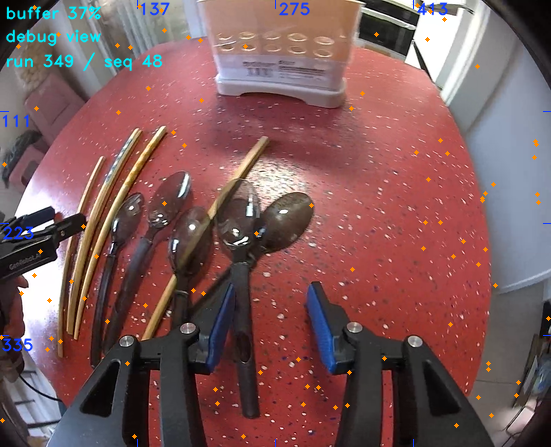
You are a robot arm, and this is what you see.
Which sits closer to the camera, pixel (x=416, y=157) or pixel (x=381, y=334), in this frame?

Comparing pixel (x=416, y=157) and pixel (x=381, y=334), the smaller distance from the camera belongs to pixel (x=381, y=334).

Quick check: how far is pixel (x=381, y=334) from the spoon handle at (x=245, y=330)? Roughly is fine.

The direct distance between pixel (x=381, y=334) and the spoon handle at (x=245, y=330) works out to 93 millimeters.

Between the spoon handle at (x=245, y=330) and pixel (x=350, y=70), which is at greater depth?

Of the pair the spoon handle at (x=245, y=330) and pixel (x=350, y=70), the one farther out is pixel (x=350, y=70).

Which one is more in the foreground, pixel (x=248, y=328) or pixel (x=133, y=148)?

In the depth comparison of pixel (x=248, y=328) and pixel (x=133, y=148), the closer one is pixel (x=248, y=328).

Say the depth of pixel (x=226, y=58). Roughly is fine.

The distance between the lens and pixel (x=226, y=58) is 169 millimeters.

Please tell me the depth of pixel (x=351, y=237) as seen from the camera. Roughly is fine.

Pixel (x=351, y=237) lies at roughly 147 millimeters from the camera.

